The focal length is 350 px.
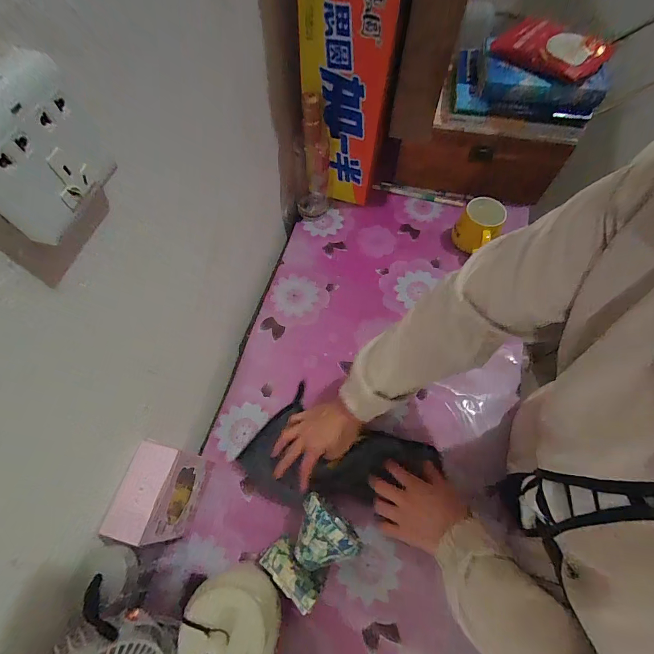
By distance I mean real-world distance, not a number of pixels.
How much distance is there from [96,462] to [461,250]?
0.850m

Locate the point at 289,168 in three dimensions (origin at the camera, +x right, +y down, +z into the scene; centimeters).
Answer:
(-8.0, -34.1, 75.3)

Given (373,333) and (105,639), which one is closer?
(105,639)

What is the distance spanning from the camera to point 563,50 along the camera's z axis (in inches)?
27.83

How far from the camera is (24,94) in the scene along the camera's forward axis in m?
0.597

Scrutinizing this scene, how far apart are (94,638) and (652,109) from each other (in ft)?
5.425

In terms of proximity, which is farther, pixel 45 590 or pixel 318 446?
pixel 318 446

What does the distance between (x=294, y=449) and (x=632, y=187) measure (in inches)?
20.28

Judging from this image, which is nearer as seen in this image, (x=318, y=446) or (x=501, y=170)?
(x=318, y=446)

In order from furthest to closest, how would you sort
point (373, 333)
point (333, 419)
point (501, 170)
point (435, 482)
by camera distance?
1. point (501, 170)
2. point (373, 333)
3. point (333, 419)
4. point (435, 482)

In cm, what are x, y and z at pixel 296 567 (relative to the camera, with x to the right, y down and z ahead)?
(-4.2, 32.9, 47.8)

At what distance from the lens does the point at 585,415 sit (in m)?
0.263

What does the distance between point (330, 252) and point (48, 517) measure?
0.682 metres

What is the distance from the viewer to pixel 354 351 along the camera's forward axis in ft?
2.227

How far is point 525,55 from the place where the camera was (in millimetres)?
759

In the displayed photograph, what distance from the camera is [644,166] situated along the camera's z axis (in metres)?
0.221

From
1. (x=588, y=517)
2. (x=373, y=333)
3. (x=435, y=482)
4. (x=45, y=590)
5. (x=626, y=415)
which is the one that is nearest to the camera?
(x=626, y=415)

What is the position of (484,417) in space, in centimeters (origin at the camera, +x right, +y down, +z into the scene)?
(27.4, 15.7, 60.8)

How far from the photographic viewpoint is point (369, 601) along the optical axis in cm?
50.6

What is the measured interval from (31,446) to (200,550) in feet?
1.011

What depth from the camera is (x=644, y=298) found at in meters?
0.219

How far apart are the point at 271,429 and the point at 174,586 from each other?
257 mm

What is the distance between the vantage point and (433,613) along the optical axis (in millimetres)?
492
